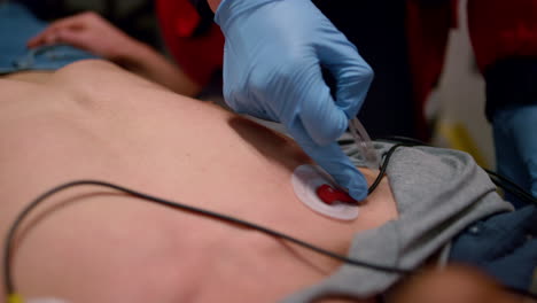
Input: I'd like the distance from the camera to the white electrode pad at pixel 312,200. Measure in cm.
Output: That's 31.4 centimeters.
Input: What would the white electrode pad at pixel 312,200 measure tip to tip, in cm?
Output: Looks like 4.8 centimeters.
